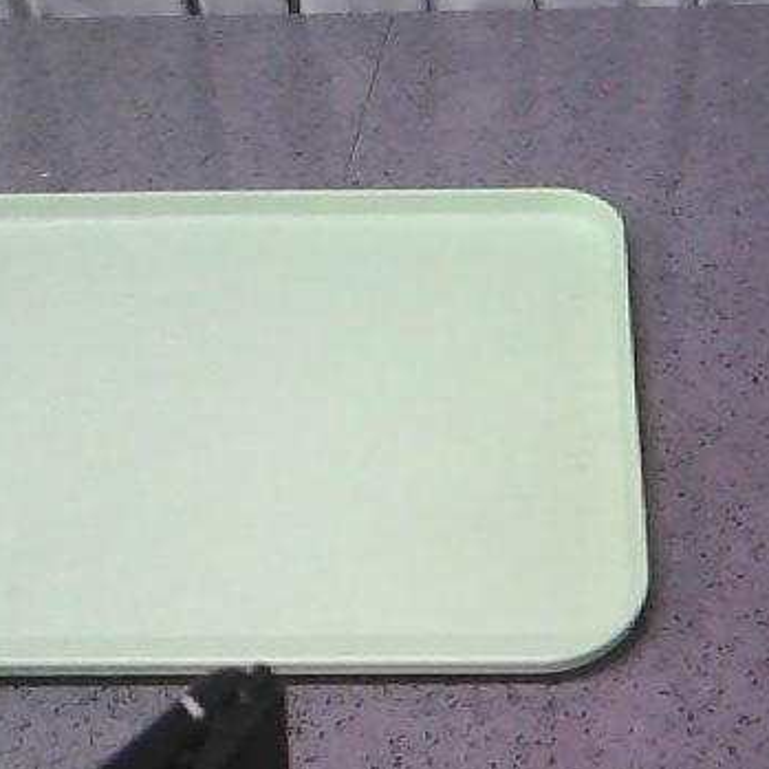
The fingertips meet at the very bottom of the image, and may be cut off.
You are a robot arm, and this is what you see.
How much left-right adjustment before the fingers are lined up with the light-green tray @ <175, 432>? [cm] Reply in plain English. The off-center distance of the light-green tray @ <175, 432> from the gripper centerline is 14 cm left.
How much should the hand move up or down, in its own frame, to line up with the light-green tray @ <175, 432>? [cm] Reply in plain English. For the arm to point straight at the light-green tray @ <175, 432>, its up/down shift in the gripper's own frame is 7 cm down.
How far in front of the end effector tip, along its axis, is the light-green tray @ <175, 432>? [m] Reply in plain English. The light-green tray @ <175, 432> lies ahead of the gripper tips, along the gripper axis, by 0.28 m.
